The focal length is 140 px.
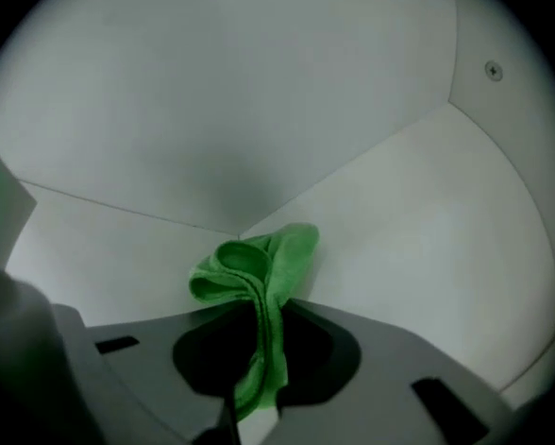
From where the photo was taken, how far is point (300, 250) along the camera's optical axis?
107 mm

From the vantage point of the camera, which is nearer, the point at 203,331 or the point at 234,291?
the point at 203,331

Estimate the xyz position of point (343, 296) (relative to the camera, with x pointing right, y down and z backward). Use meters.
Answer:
(0.053, 0.058, -0.101)

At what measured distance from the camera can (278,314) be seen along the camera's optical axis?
8.8 cm

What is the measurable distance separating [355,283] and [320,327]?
0.178 feet

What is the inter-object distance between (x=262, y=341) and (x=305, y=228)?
9.4 centimetres

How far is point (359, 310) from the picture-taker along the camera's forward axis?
91 millimetres

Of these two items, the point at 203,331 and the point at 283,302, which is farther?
the point at 283,302

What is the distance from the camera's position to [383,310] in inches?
3.20

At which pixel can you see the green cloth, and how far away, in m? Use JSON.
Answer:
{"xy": [254, 265], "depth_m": 0.103}

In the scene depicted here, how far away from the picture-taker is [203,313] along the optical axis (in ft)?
0.212

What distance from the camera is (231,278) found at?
0.096 m

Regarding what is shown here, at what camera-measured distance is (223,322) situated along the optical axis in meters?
0.061

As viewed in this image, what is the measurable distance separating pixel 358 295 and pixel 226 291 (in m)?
0.102

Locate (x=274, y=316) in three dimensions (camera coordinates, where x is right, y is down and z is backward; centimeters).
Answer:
(-0.2, 6.4, -8.7)

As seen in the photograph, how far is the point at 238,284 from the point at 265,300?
0.078ft

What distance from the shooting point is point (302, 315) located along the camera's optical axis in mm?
73
